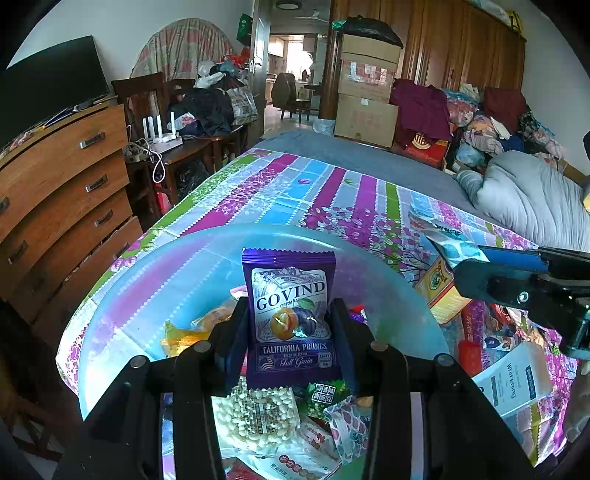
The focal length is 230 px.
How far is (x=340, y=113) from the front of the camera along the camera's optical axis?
54.35 inches

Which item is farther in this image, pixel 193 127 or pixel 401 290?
pixel 193 127

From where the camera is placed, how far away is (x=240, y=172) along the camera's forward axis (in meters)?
0.655

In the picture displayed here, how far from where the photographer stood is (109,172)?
0.647 meters

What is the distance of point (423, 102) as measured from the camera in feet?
3.771

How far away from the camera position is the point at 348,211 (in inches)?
22.32

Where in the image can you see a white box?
(516, 380)

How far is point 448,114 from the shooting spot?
1108 mm

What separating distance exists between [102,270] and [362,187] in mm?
1147

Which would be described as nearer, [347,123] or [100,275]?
[100,275]

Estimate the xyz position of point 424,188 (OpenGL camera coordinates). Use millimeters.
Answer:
(518, 232, -779)

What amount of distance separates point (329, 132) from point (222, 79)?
0.969m

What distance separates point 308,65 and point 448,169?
355.7 cm

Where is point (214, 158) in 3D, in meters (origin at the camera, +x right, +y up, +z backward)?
(-0.535, 0.590, -1.377)

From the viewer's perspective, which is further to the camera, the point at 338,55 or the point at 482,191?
the point at 338,55

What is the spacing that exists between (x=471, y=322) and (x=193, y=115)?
5.503ft

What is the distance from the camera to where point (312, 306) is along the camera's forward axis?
4.28 inches

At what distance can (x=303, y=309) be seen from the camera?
107mm

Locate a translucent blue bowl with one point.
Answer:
(155,281)
